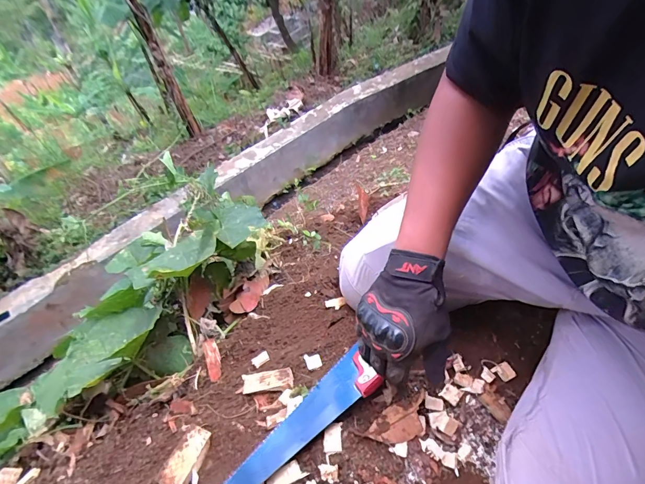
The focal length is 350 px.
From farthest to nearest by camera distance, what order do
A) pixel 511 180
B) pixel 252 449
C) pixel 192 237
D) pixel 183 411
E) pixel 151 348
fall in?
pixel 192 237
pixel 151 348
pixel 183 411
pixel 252 449
pixel 511 180

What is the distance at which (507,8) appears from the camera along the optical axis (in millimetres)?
296

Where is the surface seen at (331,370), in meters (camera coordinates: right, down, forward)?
(0.015, 0.217, 0.595)

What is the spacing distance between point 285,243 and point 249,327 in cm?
40.6

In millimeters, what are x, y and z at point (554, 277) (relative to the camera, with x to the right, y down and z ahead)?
(274, 42, 417)

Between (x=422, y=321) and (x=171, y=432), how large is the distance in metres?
0.502

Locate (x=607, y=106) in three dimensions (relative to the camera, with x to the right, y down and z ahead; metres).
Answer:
(0.201, -0.096, 0.250)

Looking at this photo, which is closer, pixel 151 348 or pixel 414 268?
pixel 414 268

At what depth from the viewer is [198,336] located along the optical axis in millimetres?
736

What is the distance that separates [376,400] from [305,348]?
0.166 m

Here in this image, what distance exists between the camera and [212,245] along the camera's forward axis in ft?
2.318

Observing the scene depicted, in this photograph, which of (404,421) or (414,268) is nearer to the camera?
(414,268)

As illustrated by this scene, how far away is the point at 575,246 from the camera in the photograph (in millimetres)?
368

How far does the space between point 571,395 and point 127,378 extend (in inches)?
29.94

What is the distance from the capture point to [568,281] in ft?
1.339

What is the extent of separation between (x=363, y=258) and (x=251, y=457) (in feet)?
1.162

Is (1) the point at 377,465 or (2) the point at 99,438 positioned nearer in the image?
(1) the point at 377,465

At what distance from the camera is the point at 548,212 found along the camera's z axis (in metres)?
0.404

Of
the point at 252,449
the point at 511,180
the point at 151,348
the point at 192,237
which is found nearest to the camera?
the point at 511,180

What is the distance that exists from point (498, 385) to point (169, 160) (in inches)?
43.84

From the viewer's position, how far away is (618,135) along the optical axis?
0.244m

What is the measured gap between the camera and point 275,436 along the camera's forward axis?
1.780 feet

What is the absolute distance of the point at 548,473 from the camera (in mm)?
338
